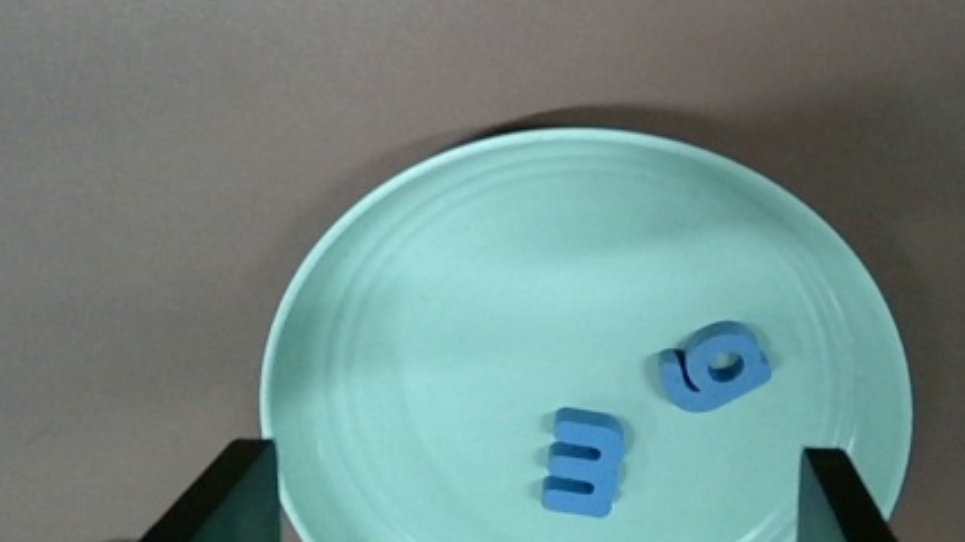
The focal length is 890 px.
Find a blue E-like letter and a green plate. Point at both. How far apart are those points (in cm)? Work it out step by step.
Blue E-like letter: at (583, 463), depth ≈ 29.2 cm
Green plate: at (454, 283), depth ≈ 28.2 cm
Offset in the image plane ≈ 7.4 cm
Depth offset = 29.2 - 28.2 = 1.0 cm
Straight-line distance = √(offset in the image plane² + depth offset²) = √(7.4² + 1.0²) = 7.5 cm
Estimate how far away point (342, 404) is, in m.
0.291
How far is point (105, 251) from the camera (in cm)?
28.5
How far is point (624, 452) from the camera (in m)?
0.298
